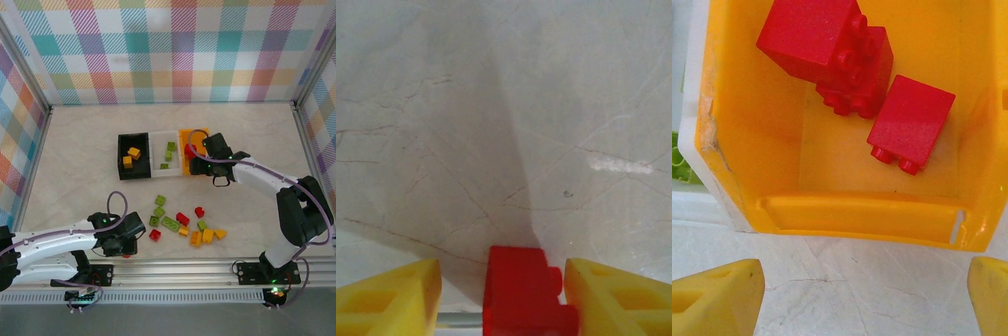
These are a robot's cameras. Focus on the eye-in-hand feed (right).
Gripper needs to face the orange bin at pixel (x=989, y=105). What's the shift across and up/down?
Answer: 42mm right, 51mm up.
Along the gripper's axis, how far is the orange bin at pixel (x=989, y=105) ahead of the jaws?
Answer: 25mm.
